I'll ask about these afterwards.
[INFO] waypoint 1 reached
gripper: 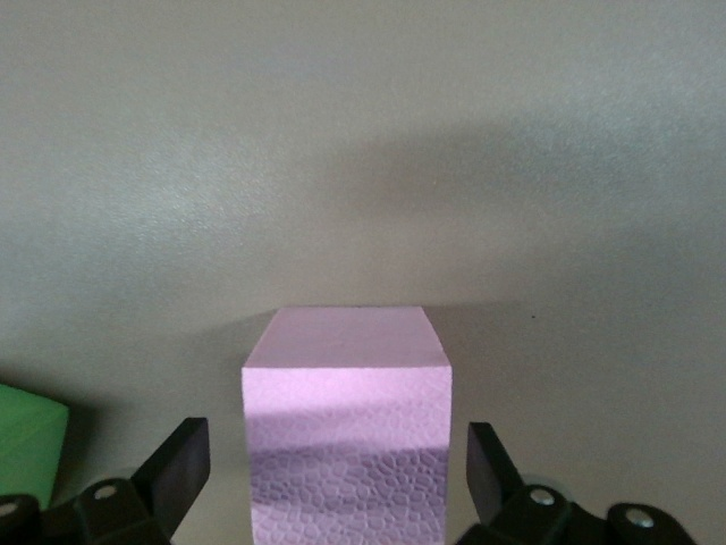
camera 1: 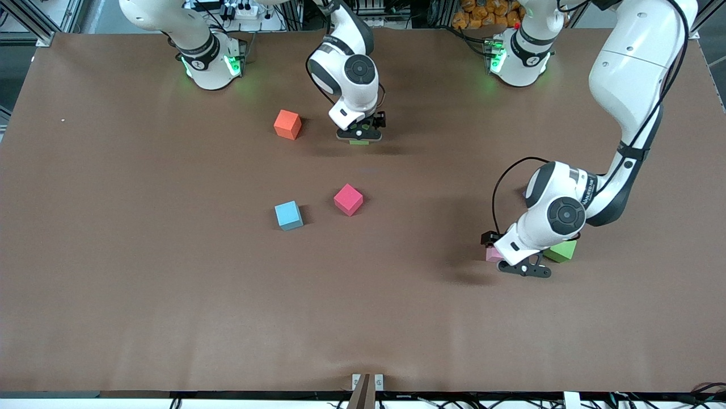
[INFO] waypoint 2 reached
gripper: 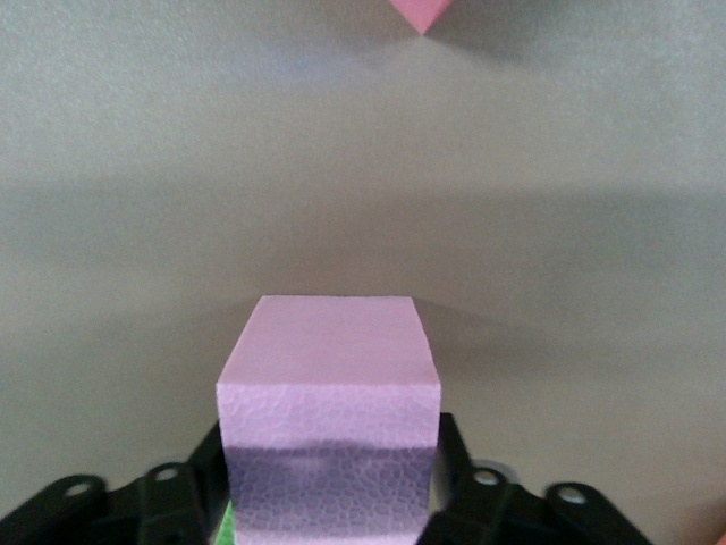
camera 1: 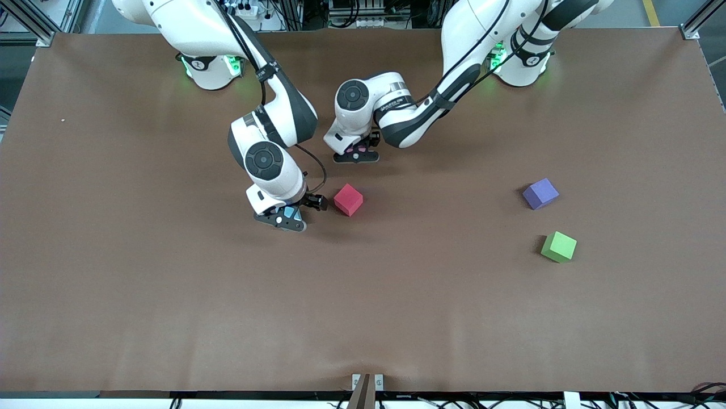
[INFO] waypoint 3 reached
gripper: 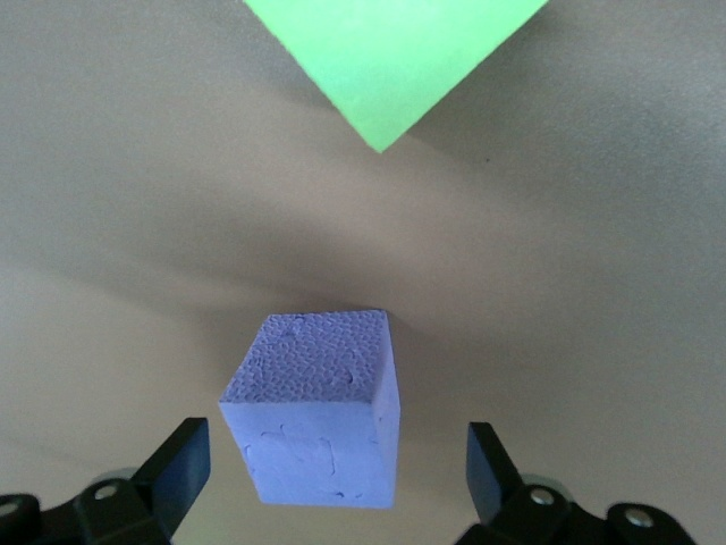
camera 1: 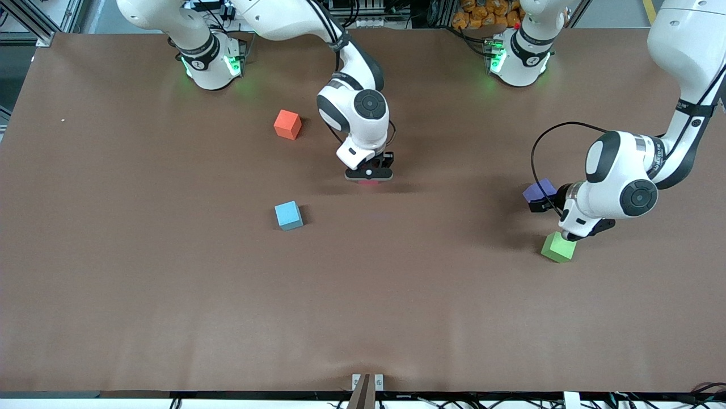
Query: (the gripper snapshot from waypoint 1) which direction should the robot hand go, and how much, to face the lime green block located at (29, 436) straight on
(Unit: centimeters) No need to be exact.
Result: left: 12 cm, up: 0 cm
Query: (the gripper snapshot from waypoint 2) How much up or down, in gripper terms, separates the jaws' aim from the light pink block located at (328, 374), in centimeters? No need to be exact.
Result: up: 4 cm
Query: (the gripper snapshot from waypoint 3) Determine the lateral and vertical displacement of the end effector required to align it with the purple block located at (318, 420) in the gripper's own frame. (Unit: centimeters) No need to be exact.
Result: left: 1 cm, up: 1 cm
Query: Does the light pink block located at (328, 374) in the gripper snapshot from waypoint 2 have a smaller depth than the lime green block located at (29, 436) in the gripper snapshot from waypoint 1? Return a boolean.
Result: true
